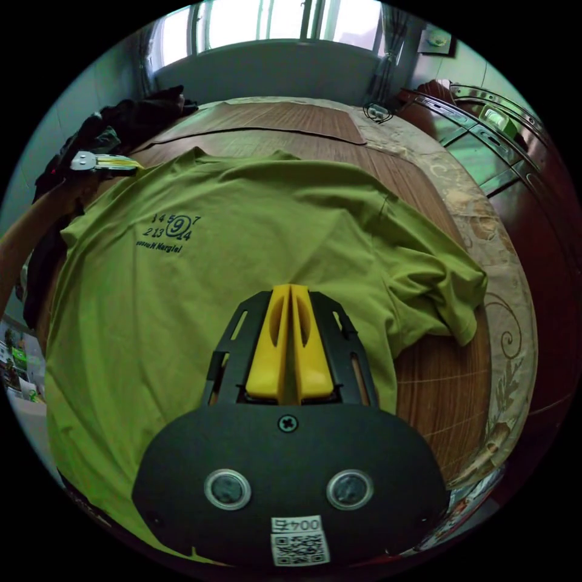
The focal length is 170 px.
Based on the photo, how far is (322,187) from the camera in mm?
189

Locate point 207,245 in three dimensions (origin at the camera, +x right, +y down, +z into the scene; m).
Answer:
(-0.089, -0.053, 0.158)

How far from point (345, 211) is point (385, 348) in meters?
0.148

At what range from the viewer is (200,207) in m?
0.172

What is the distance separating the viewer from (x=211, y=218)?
0.167 metres

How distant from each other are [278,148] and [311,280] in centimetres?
34.3

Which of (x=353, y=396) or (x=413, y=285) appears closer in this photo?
(x=353, y=396)

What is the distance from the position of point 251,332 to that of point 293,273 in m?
0.078

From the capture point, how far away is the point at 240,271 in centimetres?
15.1

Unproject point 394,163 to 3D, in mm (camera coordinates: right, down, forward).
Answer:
(266, -345, 312)

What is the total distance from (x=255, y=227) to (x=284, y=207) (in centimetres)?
4.0

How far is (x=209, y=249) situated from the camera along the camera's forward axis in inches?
6.19

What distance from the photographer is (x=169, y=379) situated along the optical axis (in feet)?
0.393

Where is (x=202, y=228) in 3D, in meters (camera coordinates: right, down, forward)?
(-0.101, -0.076, 0.164)

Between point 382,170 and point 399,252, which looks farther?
point 382,170

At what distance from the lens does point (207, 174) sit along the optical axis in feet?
0.627

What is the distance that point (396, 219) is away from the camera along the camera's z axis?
0.171 m

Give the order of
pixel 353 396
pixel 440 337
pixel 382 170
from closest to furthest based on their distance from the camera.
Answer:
pixel 353 396 < pixel 440 337 < pixel 382 170

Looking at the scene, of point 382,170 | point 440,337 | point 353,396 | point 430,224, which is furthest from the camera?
point 382,170

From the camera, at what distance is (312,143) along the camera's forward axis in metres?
0.305

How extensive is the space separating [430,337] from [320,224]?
0.560 ft

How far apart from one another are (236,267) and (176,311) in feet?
0.241

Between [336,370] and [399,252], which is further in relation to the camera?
[399,252]
